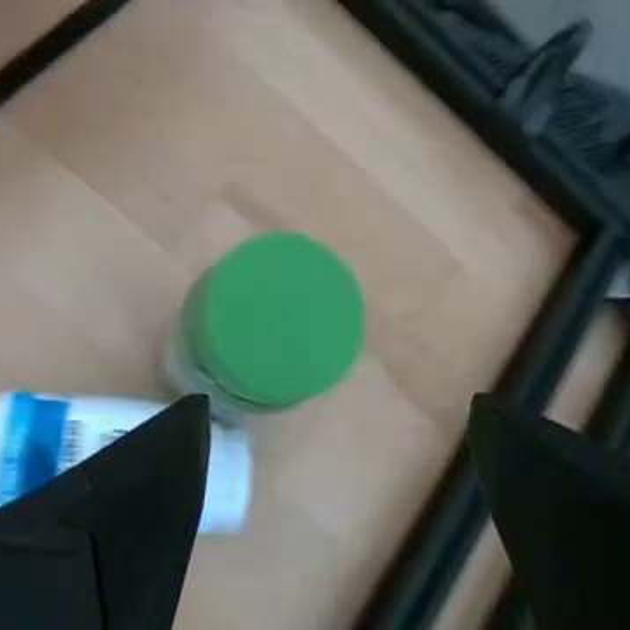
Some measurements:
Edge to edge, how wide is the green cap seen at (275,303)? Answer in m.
0.045 m

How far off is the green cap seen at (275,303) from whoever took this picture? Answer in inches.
5.7 in

